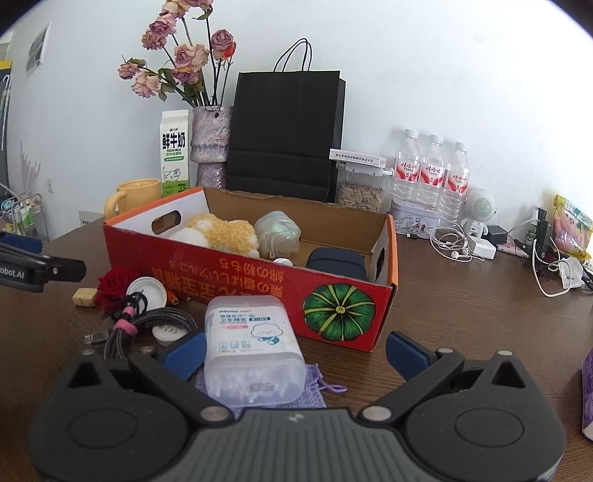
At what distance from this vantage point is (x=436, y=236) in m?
0.532

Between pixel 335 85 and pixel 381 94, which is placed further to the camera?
pixel 381 94

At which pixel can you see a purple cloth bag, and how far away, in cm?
(315, 378), 19.3 cm

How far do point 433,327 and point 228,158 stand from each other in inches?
22.38

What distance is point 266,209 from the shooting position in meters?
0.440

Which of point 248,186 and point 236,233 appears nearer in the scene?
point 236,233

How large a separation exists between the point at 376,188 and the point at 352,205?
6.2 cm

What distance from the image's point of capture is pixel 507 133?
0.473 m

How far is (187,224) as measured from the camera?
12.94 inches

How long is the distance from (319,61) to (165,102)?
50.5cm

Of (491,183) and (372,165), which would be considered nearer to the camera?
(372,165)

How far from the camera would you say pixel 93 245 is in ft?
1.232

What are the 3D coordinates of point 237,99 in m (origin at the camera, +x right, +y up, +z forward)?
(-0.140, 0.391, 0.546)

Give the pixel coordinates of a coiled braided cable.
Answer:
(148, 326)

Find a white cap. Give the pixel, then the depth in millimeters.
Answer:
(146, 291), 232 millimeters

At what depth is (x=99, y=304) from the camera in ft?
0.809

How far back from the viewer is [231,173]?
2.056 ft

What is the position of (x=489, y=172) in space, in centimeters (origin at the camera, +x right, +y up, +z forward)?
(47.9, 23.6, 53.4)

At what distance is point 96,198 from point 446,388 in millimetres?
1349

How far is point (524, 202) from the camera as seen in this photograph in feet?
1.716
